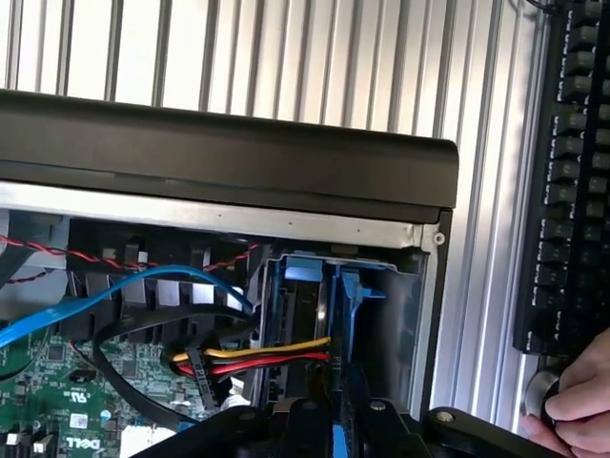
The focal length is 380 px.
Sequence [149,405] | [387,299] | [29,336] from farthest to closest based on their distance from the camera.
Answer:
[29,336]
[387,299]
[149,405]

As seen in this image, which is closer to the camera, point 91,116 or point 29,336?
point 91,116

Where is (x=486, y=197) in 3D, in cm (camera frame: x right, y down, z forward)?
(16.1, -3.1, 33.0)

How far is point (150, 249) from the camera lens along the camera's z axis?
213mm

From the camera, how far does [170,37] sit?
31.4 cm

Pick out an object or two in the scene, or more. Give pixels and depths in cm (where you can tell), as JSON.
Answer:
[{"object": "keyboard", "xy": [573, 172], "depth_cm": 29.3}, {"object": "blue data cable", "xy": [71, 308]}]

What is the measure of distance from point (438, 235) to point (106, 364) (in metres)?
0.146

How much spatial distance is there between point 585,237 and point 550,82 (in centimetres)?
13.3

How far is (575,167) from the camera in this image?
293 mm

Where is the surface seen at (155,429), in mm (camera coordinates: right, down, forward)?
(-119, 157, 297)

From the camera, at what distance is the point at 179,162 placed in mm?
147

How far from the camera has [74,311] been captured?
17.7cm

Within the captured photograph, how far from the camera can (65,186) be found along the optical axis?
14.8cm

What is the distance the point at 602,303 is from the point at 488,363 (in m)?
0.103

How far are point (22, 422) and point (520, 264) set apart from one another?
436mm

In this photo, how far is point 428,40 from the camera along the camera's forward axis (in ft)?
1.057

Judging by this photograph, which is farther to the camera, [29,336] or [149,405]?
[29,336]

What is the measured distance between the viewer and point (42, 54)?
1.017 ft
